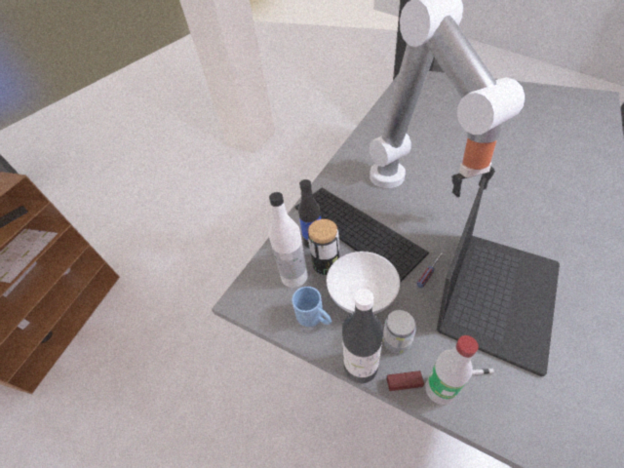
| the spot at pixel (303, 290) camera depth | 81.8 cm |
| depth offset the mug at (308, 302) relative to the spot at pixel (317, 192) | -27.0 cm |
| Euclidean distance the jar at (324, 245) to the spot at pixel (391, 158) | 41.7 cm |
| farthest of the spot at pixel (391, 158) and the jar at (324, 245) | the spot at pixel (391, 158) |
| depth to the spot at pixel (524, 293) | 81.6 cm |
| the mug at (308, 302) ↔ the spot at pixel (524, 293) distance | 53.9 cm |
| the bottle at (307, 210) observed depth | 87.9 cm |
